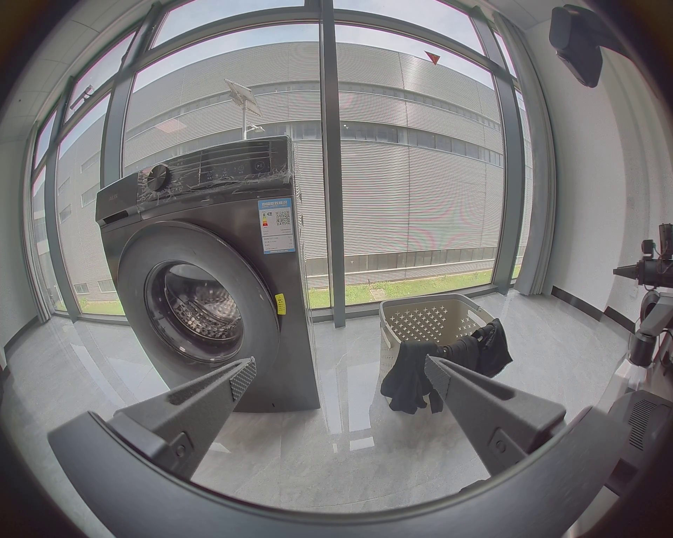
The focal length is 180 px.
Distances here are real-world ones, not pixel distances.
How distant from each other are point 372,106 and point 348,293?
1135 millimetres

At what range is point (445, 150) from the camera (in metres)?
0.932

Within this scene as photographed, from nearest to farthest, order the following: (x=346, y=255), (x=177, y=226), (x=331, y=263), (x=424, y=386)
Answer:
(x=177, y=226) < (x=424, y=386) < (x=331, y=263) < (x=346, y=255)

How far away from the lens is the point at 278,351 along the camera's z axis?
43.6 cm

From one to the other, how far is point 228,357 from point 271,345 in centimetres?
15.8

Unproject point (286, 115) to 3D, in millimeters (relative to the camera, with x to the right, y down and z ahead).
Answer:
(-261, -813, 764)

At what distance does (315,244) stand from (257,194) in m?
0.692

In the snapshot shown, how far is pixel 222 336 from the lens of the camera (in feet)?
1.547

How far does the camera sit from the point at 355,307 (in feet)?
3.843

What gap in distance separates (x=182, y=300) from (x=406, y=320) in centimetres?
76.4

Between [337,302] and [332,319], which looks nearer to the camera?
[337,302]

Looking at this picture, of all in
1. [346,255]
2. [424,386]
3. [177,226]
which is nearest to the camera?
[177,226]

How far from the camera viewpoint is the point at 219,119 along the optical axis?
70.5cm

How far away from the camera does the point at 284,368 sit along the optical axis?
1.507 ft

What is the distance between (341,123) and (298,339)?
1039 mm

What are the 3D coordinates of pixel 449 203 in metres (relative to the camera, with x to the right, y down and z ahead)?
(0.763, -0.441, 1.057)

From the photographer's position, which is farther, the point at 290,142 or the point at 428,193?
the point at 428,193

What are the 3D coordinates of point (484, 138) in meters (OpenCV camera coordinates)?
(1.100, -0.968, 0.923)

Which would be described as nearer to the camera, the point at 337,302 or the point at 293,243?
the point at 293,243

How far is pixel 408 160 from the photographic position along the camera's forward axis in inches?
36.72

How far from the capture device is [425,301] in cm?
65.7

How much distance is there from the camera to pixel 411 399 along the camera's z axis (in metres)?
0.391

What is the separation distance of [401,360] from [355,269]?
73.7 centimetres
